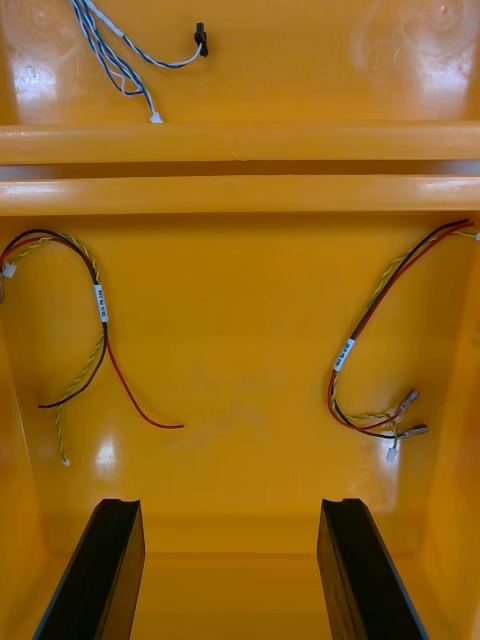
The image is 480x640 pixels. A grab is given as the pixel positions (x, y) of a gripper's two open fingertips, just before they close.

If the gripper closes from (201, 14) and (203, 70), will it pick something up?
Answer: No

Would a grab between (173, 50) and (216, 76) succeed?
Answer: No

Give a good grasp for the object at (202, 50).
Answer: [[179, 31], [225, 54]]

